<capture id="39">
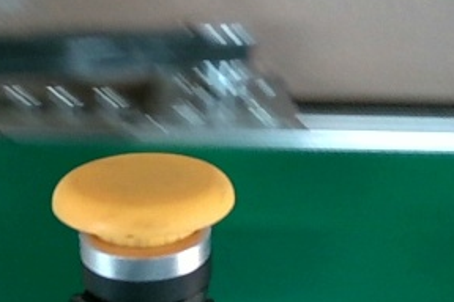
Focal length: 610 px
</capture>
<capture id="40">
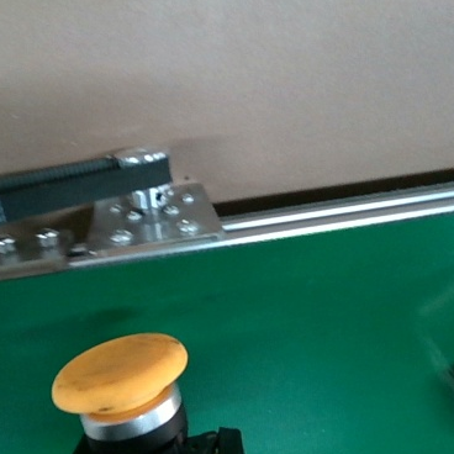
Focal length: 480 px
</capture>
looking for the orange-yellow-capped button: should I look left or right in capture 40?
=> left
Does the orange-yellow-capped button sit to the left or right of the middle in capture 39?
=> left
